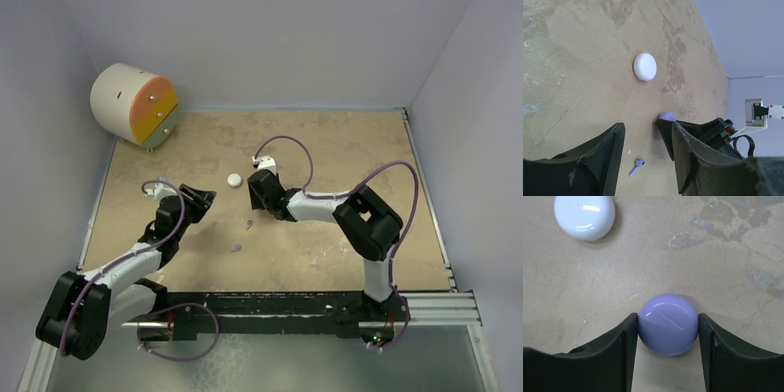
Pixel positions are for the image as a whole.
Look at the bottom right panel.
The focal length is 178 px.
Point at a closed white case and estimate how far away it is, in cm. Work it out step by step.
Pixel: (584, 213)
Opposite edges: (554, 214), (615, 214)
Apparent size = 615 - 554 = 61 px
True size ≈ 4.9 cm
Distance from the camera = focal length · true size / apparent size = 178 · 4.9 / 61 = 14.3 cm
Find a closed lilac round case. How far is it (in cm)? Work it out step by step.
Pixel: (668, 324)
Opposite edges: (668, 294), (668, 356)
Apparent size = 356 - 294 = 62 px
True size ≈ 4.9 cm
Distance from the camera = focal length · true size / apparent size = 178 · 4.9 / 62 = 14.1 cm
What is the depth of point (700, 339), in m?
0.14
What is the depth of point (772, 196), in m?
0.15
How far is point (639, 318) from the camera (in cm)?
13.8
